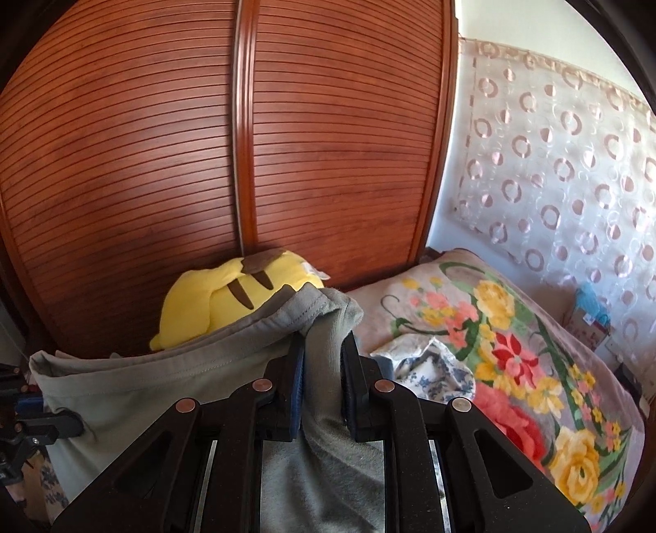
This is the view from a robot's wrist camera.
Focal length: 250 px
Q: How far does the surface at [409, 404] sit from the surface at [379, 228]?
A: 82.9cm
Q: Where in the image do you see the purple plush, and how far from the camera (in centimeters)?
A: No purple plush in view
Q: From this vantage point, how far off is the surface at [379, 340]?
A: 60.5cm
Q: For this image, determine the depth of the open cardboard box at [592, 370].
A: Open cardboard box not visible
